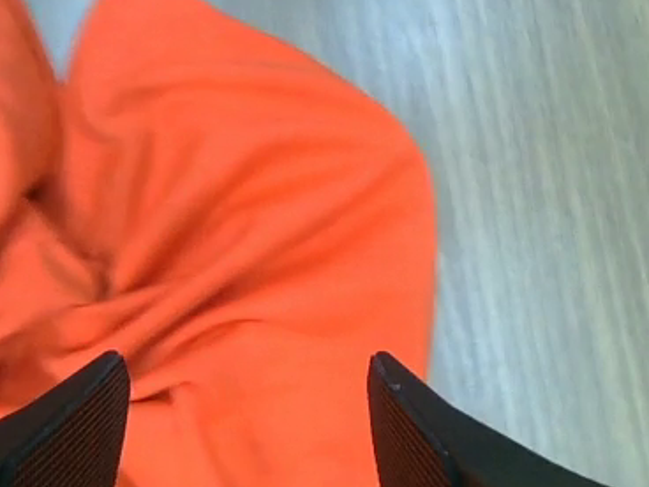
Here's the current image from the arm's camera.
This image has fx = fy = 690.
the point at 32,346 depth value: 236 millimetres
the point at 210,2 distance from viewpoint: 248 millimetres
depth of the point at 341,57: 254 millimetres
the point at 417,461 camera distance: 100 millimetres
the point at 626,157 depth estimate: 267 millimetres
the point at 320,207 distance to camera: 251 millimetres
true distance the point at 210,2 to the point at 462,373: 165 millimetres
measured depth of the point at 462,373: 265 millimetres
